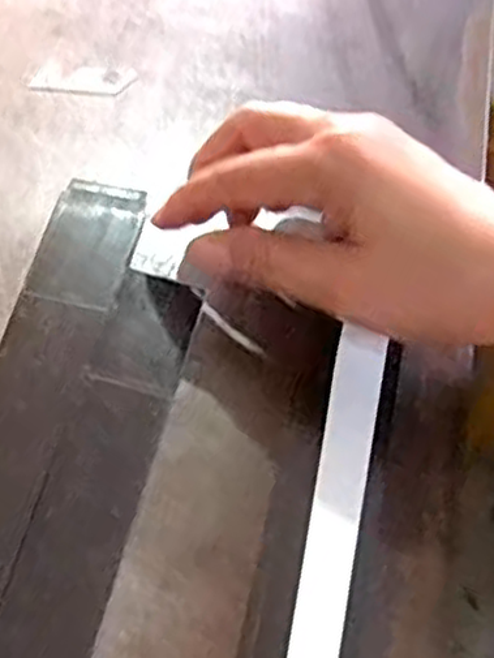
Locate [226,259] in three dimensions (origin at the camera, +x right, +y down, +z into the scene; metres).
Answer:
(-0.007, -0.024, 0.297)

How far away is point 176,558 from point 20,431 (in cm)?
6.7

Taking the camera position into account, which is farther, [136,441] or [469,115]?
[469,115]

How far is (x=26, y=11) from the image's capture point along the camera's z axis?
1.404ft

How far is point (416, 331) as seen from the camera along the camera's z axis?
0.282m

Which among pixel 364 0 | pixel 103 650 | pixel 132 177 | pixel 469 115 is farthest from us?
pixel 364 0

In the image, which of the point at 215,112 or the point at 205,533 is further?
the point at 215,112

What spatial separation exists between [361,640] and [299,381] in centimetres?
9.1

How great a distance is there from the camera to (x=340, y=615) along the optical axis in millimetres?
265

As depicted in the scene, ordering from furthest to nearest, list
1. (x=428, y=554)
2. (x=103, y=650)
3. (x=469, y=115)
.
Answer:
(x=469, y=115) > (x=428, y=554) > (x=103, y=650)

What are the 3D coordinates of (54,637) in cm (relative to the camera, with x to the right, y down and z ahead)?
(-5.6, 9.0, 25.8)

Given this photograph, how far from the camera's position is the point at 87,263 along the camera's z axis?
333 mm

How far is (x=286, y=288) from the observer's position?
0.289m

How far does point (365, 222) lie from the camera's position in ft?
0.888

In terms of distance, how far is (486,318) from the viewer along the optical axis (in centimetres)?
27.5

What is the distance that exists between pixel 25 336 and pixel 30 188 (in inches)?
2.95

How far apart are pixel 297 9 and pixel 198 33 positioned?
57mm

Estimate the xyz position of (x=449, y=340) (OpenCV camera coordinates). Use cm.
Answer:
(6.4, 0.3, 28.1)

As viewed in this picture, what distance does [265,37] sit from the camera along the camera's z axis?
432 millimetres

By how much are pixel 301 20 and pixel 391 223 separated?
21.6 cm

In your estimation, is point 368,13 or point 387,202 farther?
point 368,13

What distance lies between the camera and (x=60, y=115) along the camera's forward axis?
389 mm

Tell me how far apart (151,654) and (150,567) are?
0.025 meters
